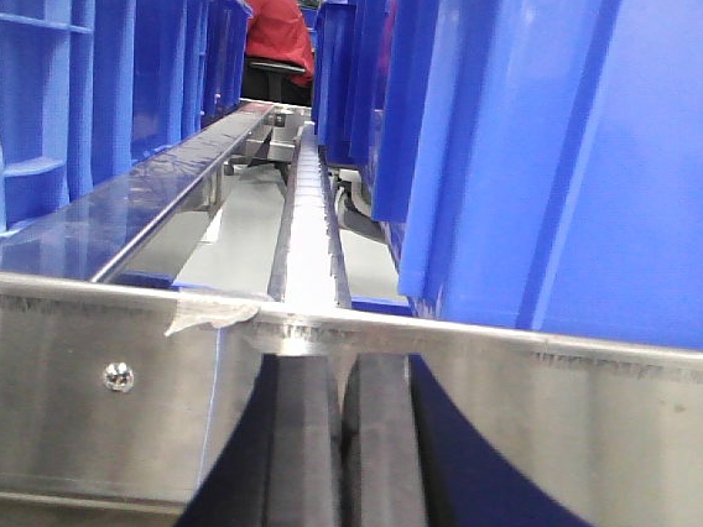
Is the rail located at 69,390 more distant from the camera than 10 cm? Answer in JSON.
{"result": true}

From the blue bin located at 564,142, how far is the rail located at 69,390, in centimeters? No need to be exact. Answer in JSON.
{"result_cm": 16}

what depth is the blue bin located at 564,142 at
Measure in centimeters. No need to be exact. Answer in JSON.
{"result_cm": 19}

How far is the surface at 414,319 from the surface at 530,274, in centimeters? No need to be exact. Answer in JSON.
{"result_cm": 6}

